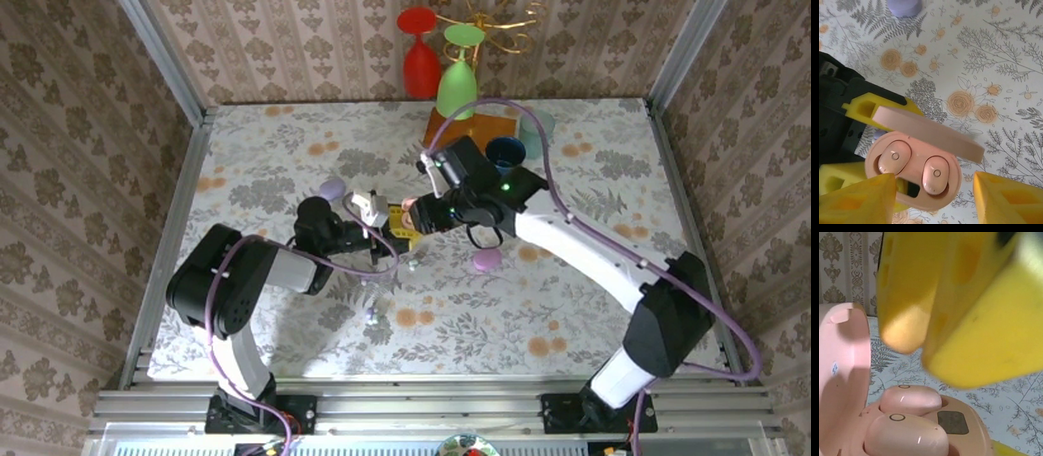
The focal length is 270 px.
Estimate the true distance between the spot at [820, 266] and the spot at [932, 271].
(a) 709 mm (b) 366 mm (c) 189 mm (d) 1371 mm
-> a
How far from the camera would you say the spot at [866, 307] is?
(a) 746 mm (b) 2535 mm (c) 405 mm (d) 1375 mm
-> a
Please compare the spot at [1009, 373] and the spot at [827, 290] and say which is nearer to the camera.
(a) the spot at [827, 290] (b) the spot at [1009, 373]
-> b
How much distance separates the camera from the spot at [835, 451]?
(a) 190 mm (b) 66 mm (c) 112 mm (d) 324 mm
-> b
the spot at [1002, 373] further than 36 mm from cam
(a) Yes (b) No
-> a
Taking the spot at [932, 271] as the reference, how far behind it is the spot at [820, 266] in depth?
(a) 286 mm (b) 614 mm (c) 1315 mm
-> b
